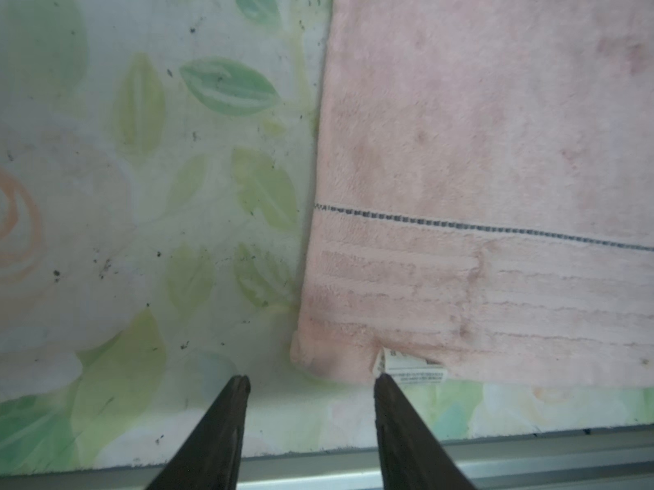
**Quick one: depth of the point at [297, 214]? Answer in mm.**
118 mm

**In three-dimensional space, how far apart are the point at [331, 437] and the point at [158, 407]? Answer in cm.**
8.0 cm

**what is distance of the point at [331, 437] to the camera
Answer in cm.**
13.5 cm

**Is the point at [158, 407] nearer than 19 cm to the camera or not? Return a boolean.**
True

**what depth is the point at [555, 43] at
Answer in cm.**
13.0 cm

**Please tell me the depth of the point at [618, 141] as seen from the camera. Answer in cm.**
14.4 cm

